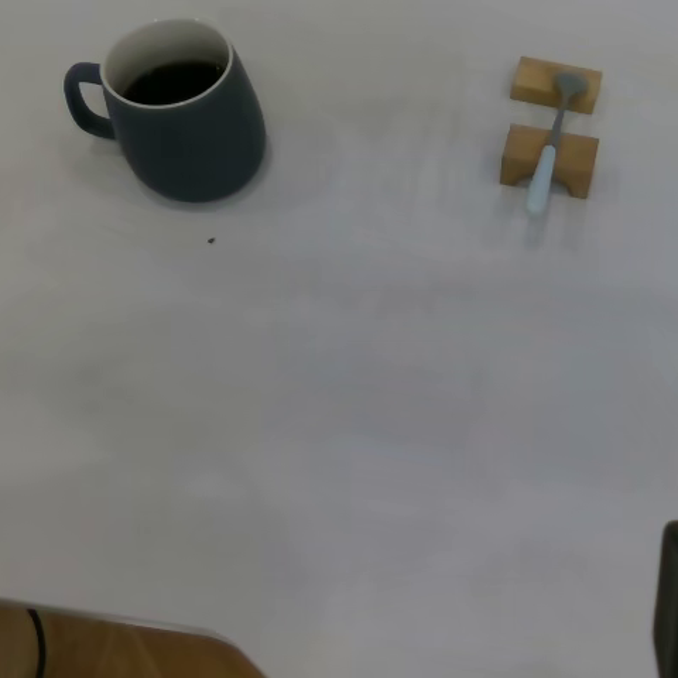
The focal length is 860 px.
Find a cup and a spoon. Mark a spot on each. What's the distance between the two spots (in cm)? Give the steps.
Cup: pixel (188, 127), depth ≈ 52.1 cm
Spoon: pixel (545, 164), depth ≈ 54.9 cm
Offset across the image ≈ 22.0 cm
Depth offset = 54.9 − 52.1 = 2.8 cm
Straight-line distance = √(offset across the image² + depth offset²) = √(22.0² + 2.8²) = 22.2 cm
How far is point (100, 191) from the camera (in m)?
0.57
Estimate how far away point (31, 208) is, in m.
0.56
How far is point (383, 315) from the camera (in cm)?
53.1
